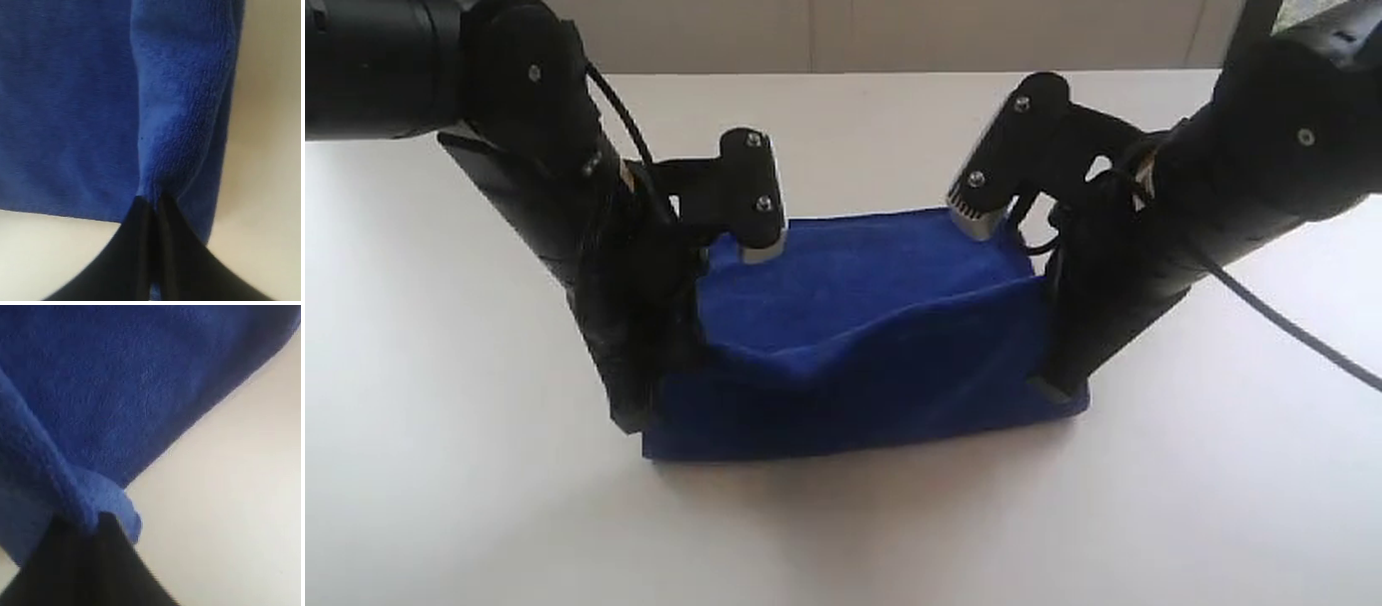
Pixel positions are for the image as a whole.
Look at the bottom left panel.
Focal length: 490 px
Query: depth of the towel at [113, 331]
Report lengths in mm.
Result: Close to 235 mm.
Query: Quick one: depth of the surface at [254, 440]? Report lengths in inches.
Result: About 11.8 in.
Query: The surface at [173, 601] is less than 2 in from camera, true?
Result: Nope.
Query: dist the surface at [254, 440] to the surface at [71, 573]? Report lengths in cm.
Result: That's roughly 22.5 cm.
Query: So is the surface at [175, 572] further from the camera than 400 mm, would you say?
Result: Nope.
